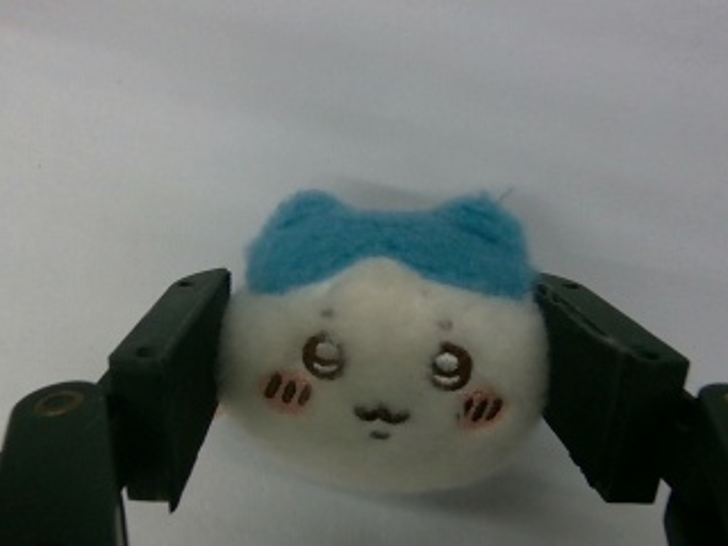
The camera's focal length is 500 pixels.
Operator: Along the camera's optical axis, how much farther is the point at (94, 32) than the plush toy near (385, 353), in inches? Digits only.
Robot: 2.1
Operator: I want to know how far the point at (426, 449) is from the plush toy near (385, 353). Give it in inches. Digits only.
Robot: 0.6
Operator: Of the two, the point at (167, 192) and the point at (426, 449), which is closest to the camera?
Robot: point at (426, 449)
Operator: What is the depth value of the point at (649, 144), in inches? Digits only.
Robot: 4.6
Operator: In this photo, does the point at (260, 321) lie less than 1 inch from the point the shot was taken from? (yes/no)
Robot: No
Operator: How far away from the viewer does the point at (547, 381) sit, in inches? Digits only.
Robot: 3.2
